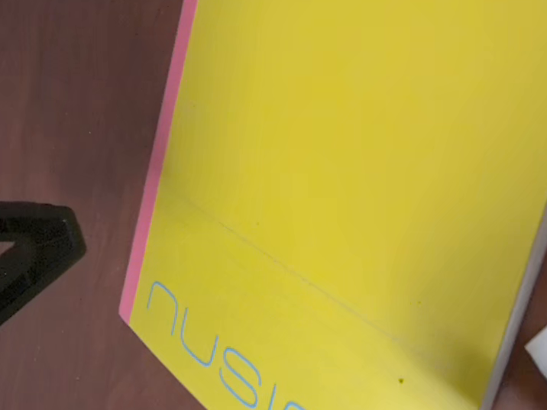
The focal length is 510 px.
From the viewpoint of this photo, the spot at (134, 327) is 8.8 in away.
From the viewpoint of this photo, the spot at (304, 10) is 6.2 in away.
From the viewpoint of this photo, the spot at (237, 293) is 7.0 in away.
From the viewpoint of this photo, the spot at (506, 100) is 4.2 in away.
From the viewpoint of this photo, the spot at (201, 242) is 7.6 in away.
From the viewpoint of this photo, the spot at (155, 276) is 8.4 in away.
